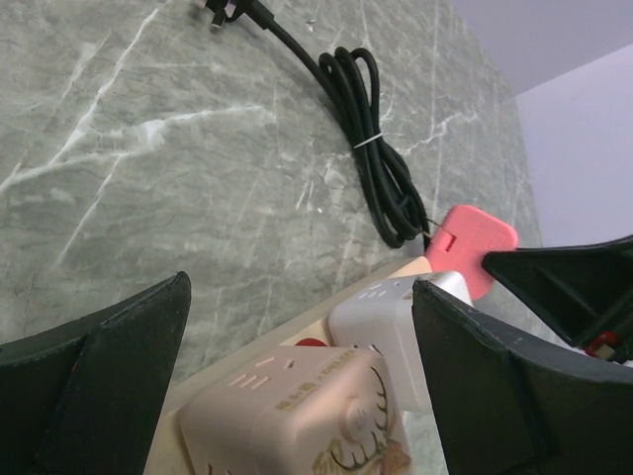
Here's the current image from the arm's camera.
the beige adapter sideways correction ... Right 0.4 cm
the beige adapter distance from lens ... 11.0 cm
